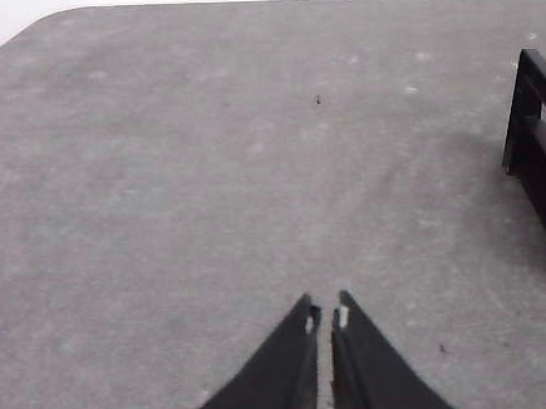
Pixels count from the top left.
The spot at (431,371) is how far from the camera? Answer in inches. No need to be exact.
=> roughly 10 in
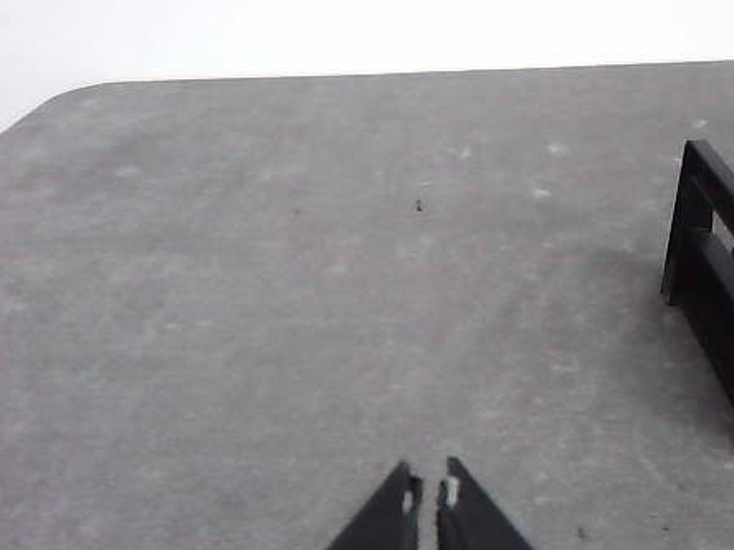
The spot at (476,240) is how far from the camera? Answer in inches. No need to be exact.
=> roughly 17 in
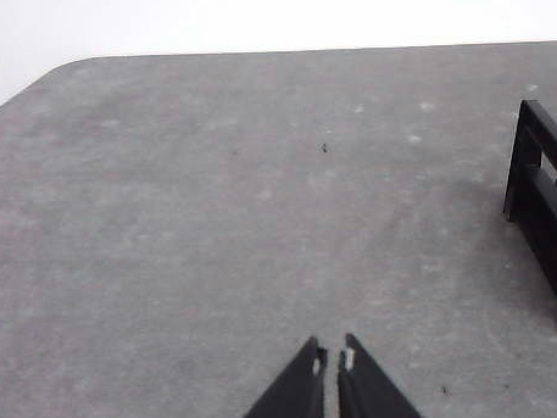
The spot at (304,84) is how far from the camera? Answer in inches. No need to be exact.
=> roughly 24 in
